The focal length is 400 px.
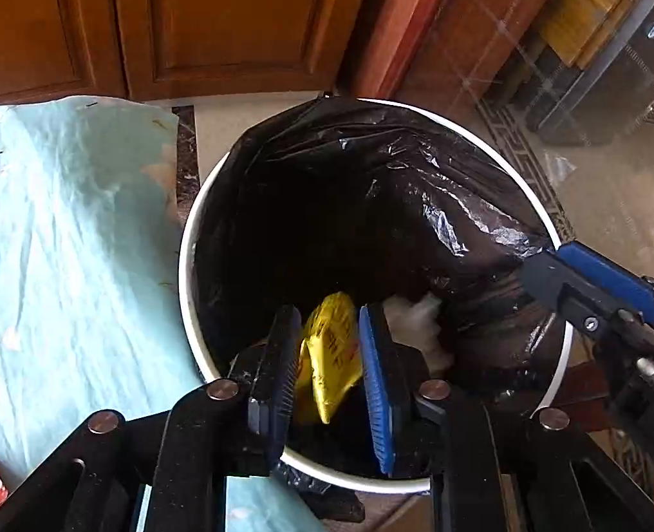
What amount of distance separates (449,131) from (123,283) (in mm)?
196

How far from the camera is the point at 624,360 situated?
9.3 cm

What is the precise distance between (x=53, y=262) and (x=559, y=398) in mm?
525

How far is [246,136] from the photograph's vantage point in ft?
0.578

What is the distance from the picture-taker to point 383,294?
0.296 metres

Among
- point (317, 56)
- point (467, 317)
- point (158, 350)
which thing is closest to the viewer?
point (158, 350)

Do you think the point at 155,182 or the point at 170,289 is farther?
the point at 155,182

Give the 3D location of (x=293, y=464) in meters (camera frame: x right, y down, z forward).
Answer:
(-0.012, 0.075, 0.137)

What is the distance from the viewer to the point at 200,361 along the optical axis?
0.144 meters

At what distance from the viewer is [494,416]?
0.249 ft

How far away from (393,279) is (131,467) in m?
0.244

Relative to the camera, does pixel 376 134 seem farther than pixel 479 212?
No

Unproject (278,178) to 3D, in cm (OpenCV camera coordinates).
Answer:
(-2.6, -4.6, 20.5)

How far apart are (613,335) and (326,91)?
0.878 metres

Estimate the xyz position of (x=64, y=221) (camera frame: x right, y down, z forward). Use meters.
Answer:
(-0.137, -0.019, 0.175)

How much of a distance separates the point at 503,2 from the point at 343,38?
1.286ft

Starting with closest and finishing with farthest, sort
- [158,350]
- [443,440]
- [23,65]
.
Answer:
[443,440] → [158,350] → [23,65]

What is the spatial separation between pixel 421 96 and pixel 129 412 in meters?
0.661

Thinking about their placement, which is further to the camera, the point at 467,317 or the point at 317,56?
the point at 317,56

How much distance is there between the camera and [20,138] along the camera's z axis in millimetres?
185

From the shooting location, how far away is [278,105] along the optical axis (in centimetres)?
84.9

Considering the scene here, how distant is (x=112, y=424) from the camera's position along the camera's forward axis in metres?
0.070

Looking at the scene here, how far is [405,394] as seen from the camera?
8.3 centimetres
